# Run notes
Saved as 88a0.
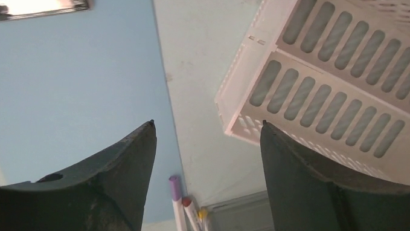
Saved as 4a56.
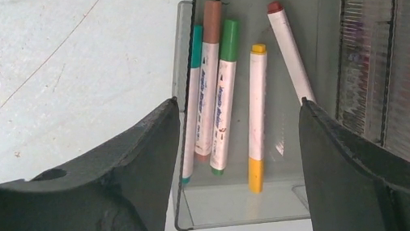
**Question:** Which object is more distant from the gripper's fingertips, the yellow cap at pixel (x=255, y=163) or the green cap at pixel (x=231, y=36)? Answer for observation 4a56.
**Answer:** the yellow cap

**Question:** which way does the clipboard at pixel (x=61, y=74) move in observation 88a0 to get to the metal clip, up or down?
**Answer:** up

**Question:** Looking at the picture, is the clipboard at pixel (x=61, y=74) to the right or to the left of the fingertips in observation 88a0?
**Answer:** left

